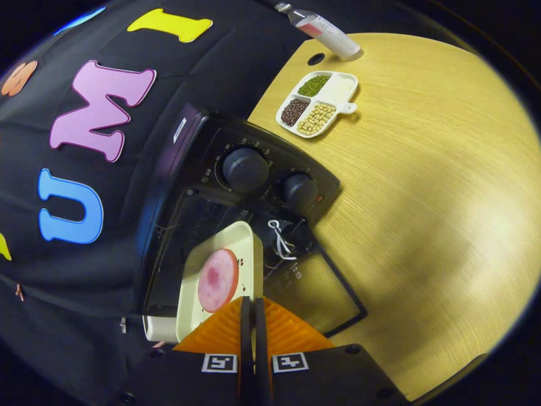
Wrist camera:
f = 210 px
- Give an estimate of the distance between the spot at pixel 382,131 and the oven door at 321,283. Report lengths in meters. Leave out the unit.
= 0.237
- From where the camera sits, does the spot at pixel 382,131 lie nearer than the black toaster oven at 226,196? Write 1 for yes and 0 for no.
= 0
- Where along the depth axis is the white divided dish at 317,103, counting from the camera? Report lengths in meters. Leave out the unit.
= 0.313
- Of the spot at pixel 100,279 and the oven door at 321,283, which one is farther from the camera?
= spot at pixel 100,279
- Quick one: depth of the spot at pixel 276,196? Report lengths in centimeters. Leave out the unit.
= 20.4
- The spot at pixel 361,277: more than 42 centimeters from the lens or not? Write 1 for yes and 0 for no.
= 0
